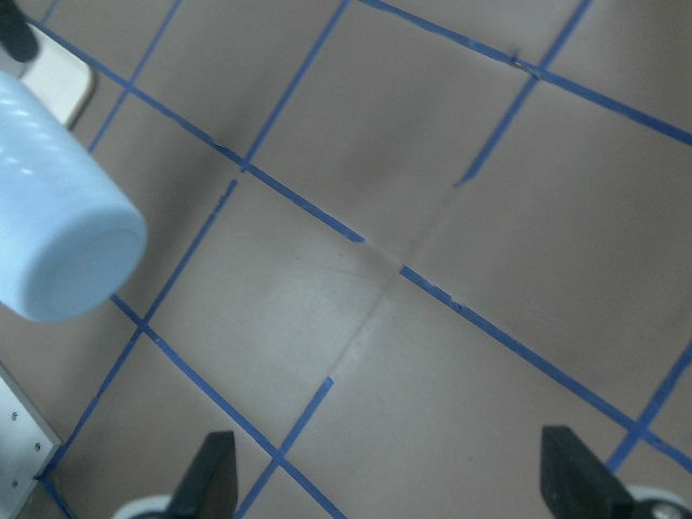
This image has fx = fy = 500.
The estimated depth of the spot at (22, 208) from the camera is 221 millimetres.
Measured from the camera, the spot at (241, 303) is 581 millimetres away.
The camera's distance to the spot at (508, 231) comes out to 486 millimetres.
As far as I can tell, the spot at (202, 483) is 116 millimetres from the camera.
The spot at (426, 425) has a depth from the camera of 484 millimetres.
The spot at (504, 300) lies at roughly 477 millimetres from the camera.
The estimated distance from the spot at (241, 303) to the spot at (508, 231) is 304 millimetres.
The scene depth at the spot at (601, 81) is 477 millimetres.
